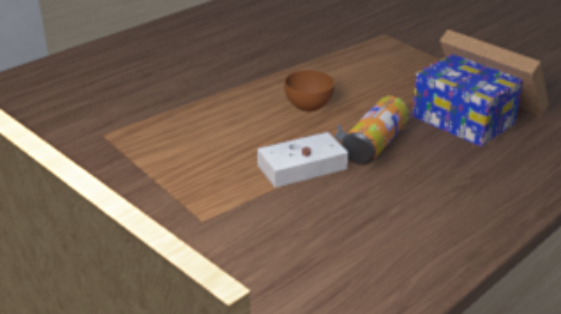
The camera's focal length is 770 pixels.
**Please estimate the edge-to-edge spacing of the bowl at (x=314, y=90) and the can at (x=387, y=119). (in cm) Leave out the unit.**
7.7

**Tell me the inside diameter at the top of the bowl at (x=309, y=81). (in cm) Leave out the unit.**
7.7

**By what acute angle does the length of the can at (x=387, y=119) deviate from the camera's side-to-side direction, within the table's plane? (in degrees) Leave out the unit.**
60

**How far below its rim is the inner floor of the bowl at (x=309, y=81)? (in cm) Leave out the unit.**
4.2

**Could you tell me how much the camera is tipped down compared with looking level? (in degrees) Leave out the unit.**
33

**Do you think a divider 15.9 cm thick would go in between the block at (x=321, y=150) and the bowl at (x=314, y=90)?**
Nope

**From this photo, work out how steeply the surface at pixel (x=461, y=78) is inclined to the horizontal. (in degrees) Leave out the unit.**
1

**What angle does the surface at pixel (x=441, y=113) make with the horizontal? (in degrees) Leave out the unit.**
90

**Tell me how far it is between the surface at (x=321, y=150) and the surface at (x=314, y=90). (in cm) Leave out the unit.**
21.1

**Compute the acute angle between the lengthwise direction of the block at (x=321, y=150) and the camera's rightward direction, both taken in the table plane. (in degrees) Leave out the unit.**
25

